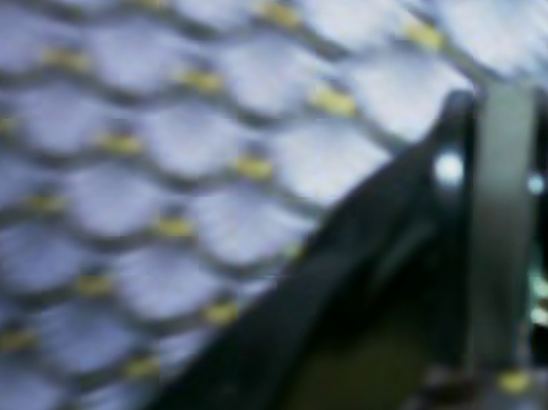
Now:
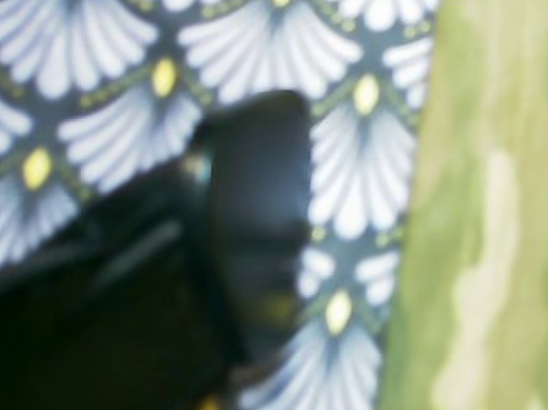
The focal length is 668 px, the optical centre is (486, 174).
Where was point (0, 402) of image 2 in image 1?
on the gripper
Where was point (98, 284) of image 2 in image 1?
on the gripper
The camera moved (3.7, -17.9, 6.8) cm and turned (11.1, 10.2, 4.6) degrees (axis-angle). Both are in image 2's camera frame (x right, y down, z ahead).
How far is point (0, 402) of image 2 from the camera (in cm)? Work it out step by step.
In image 1: it moves with the camera, so can't triangulate
Depth ≈ 6.0 cm
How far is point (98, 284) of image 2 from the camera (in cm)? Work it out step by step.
In image 1: it moves with the camera, so can't triangulate
Depth ≈ 6.8 cm
